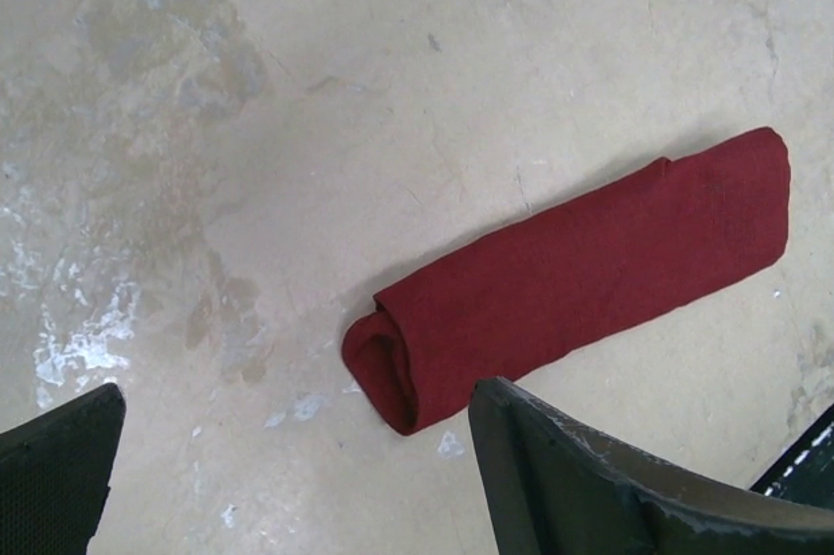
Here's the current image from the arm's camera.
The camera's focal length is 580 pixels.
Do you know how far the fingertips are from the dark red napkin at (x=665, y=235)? around 0.281 metres
